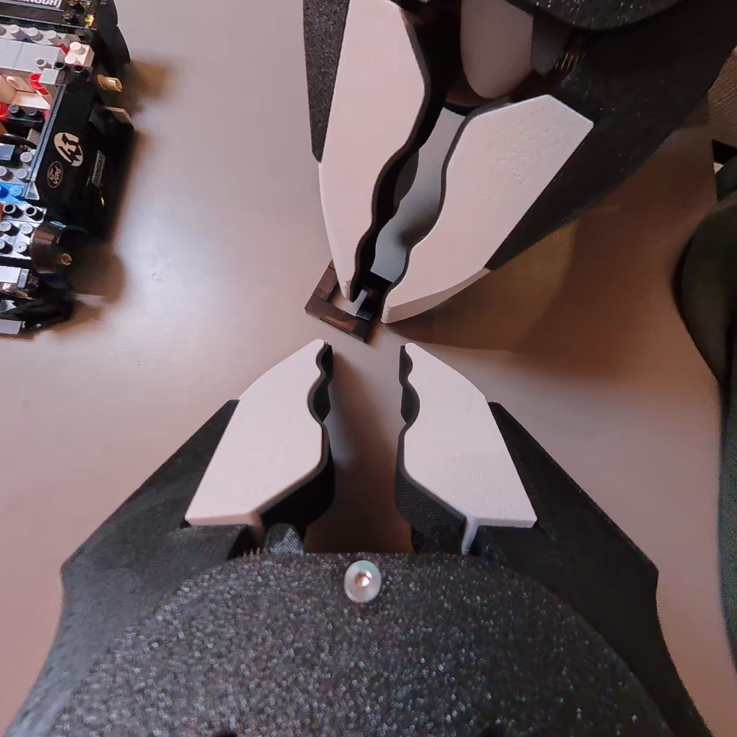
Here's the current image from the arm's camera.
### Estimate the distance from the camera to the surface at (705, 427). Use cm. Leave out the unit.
15.4

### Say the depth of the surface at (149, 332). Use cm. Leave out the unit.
14.5

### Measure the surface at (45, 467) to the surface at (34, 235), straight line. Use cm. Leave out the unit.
9.5

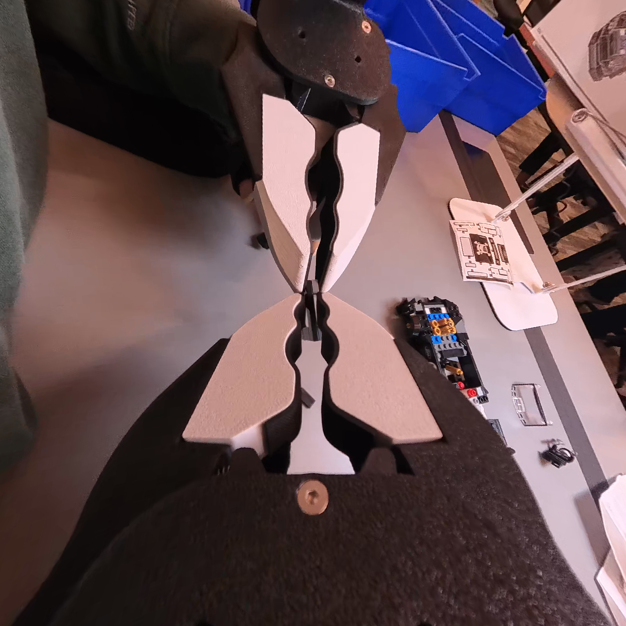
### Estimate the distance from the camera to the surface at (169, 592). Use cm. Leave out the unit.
3.9

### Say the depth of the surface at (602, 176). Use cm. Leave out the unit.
28.1

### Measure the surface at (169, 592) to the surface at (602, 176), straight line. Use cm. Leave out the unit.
45.1

